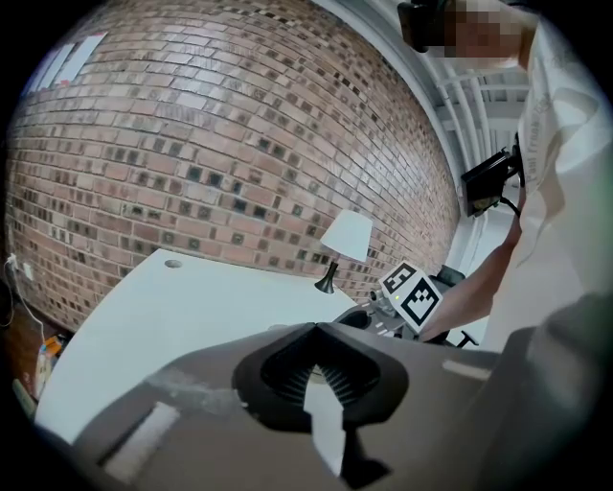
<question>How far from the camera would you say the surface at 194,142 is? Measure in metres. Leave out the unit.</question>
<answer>0.344</answer>
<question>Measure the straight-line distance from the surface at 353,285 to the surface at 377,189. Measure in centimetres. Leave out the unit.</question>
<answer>61.1</answer>
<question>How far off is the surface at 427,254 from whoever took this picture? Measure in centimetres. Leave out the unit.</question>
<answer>142.5</answer>
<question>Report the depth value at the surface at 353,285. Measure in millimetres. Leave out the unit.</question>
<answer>908</answer>
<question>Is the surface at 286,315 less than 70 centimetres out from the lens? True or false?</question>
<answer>True.</answer>
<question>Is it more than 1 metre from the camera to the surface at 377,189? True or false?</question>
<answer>False.</answer>
